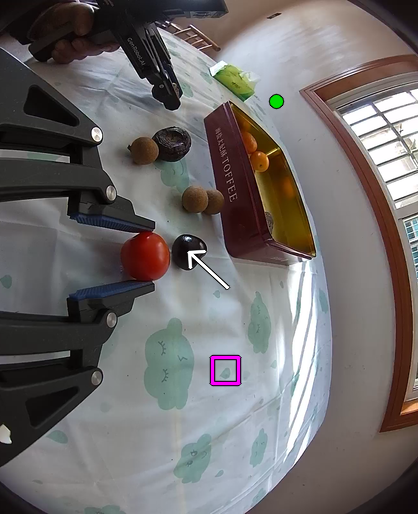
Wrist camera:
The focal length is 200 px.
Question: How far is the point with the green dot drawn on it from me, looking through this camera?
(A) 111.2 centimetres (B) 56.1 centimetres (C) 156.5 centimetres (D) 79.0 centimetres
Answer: D

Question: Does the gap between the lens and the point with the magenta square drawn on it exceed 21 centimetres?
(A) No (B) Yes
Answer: A

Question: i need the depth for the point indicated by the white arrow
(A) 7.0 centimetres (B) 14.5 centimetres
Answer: B

